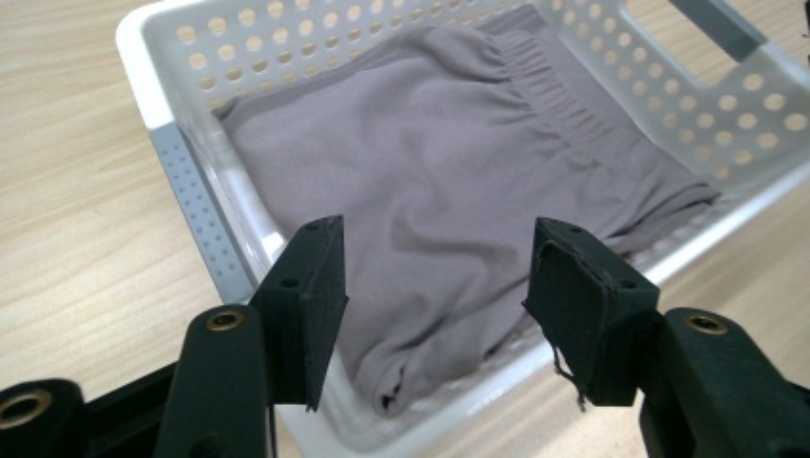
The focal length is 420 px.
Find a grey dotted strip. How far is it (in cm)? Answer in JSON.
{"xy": [234, 281], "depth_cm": 13.6}
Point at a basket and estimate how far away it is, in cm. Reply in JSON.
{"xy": [209, 52], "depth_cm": 20.8}
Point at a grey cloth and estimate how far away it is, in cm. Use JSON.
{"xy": [459, 138], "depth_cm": 25.0}
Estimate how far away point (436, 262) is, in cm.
21.8
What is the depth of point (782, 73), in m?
0.214
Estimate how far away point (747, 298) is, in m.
0.251
